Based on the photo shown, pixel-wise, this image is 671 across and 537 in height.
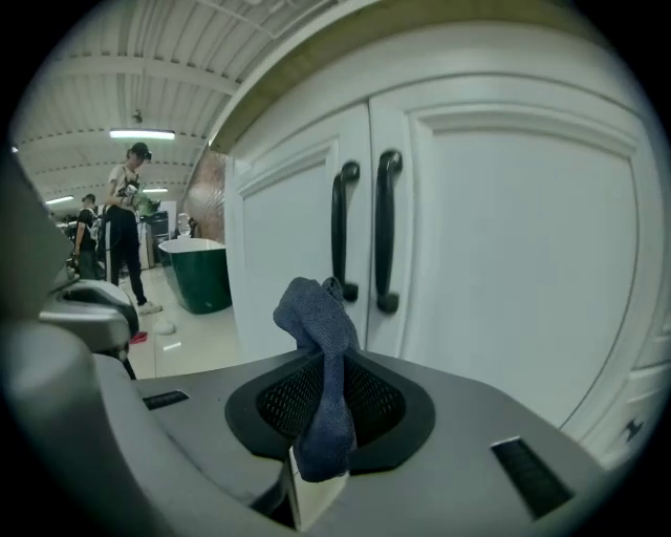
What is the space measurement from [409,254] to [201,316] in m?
1.545

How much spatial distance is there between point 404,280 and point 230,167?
40.9 centimetres

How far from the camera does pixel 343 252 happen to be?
0.125m

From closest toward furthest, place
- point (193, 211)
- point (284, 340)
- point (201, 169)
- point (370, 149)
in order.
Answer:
1. point (370, 149)
2. point (284, 340)
3. point (201, 169)
4. point (193, 211)

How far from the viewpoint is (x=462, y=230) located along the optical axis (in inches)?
3.53

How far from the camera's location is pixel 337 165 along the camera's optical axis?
0.451 feet

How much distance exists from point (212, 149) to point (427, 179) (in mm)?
448

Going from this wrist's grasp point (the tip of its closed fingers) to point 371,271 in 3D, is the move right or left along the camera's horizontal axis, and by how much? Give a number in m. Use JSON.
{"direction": "right", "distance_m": 0.038}

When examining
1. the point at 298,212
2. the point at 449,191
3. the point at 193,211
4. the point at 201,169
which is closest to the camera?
the point at 449,191

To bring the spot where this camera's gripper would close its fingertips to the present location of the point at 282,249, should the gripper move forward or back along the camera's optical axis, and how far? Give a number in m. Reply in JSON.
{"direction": "forward", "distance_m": 0.098}

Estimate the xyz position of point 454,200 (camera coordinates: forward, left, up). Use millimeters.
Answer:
(89, -82, 46)

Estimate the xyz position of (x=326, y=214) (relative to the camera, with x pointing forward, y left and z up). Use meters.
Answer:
(0.155, 0.008, 0.053)

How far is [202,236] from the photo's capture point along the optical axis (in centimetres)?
229.4

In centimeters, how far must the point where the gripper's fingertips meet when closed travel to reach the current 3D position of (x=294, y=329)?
2.4

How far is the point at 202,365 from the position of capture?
0.553 metres

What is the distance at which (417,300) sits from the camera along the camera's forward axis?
0.113 m

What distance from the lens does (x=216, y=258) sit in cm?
108.9

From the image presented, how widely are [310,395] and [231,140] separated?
44.5 centimetres

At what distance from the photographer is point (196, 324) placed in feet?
3.017

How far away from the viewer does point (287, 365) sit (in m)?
0.075

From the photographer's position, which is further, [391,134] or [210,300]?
[210,300]

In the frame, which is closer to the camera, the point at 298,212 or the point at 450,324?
the point at 450,324

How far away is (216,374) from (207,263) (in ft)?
4.462

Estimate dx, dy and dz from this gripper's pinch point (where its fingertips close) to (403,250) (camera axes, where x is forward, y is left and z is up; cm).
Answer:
(0.7, -5.8, 6.6)

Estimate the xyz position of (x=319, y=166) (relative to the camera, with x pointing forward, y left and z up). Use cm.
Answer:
(15.2, 1.7, 10.7)

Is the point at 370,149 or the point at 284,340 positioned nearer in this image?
the point at 370,149

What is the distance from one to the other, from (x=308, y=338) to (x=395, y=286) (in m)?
0.076
